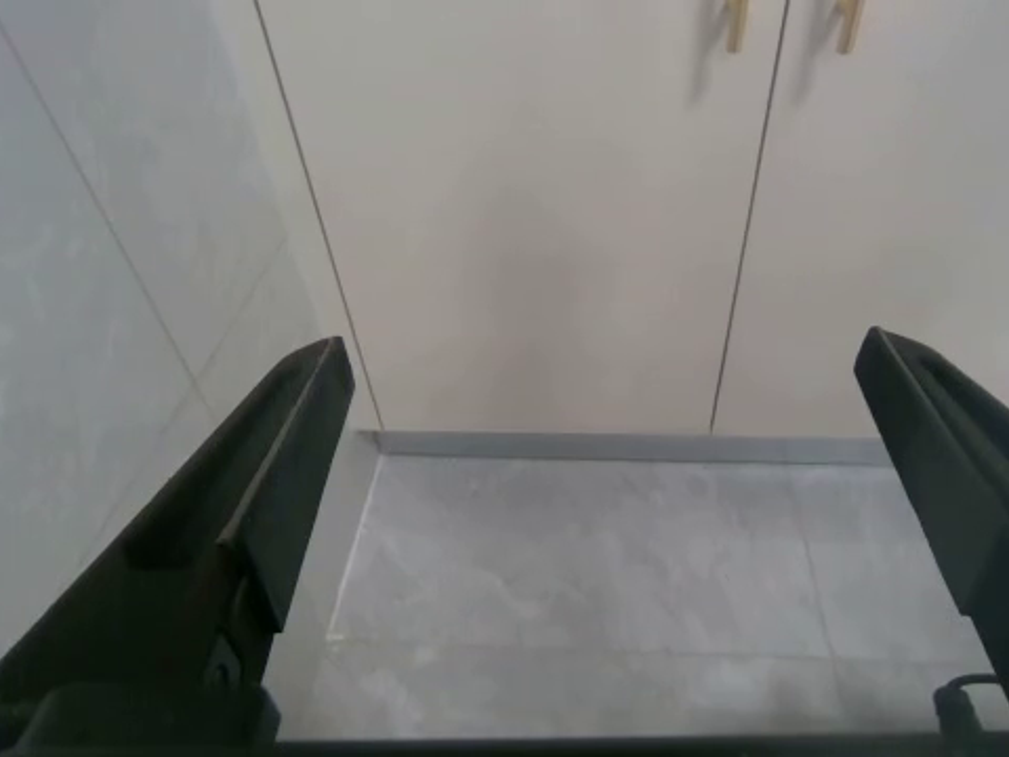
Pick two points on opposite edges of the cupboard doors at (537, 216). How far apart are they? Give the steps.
Physical size ≈ 36.7 cm
Edges: (320, 216), (747, 216)
Size in the image = 747 - 320 = 427 px
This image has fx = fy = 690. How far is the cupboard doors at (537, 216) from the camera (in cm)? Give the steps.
Depth = focal length × physical size / size in the image = 690 × 36.7 / 427 = 59.3 cm
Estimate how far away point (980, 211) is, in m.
0.569
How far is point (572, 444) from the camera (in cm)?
83.7
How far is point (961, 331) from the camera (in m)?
0.659
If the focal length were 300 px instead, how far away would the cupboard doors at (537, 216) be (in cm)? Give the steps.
Depth = focal length × physical size / size in the image = 300 × 36.7 / 427 = 25.8 cm
